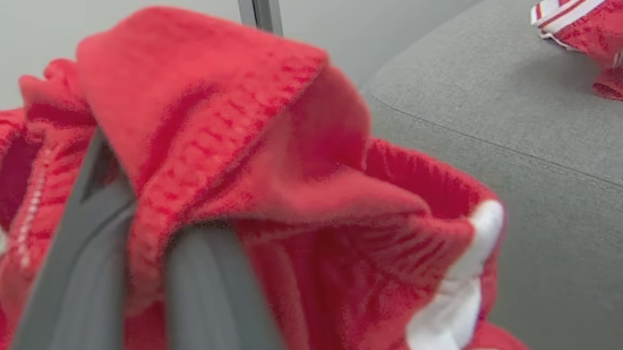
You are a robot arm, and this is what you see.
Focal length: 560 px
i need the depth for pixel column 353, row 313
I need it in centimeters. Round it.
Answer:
Roughly 13 cm
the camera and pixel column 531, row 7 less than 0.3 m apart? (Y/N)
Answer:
N
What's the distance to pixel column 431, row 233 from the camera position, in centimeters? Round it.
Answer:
Roughly 12 cm
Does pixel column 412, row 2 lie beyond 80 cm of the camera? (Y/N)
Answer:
Y
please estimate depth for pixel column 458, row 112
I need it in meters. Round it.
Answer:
Roughly 0.53 m
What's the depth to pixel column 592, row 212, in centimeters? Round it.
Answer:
Roughly 46 cm
